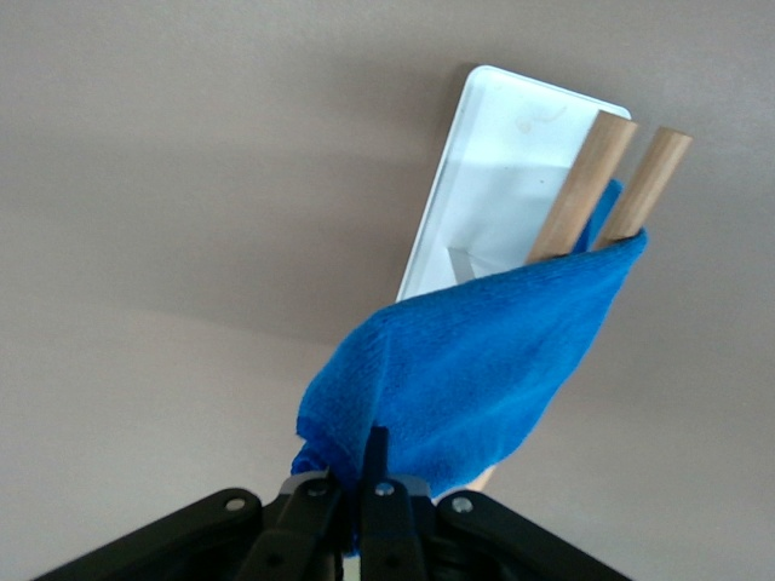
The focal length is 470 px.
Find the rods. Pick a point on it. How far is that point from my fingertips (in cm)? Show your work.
Where the fingertips would meet: pixel (361, 473), depth ≈ 16.4 cm
Rods: pixel (583, 182), depth ≈ 18.3 cm
Forward = object depth - fingertip depth = 18.3 - 16.4 = 1.9 cm
Right of the fingertips ≈ 8.6 cm
Down from the fingertips ≈ -10.7 cm
Straight-line distance = √(forward² + right² + down²) = √(1.9² + 8.6² + (-10.7)²) = 13.9 cm
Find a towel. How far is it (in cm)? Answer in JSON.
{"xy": [486, 363], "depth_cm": 18.8}
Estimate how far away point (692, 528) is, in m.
0.469
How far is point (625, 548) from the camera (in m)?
0.482
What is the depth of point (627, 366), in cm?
37.7
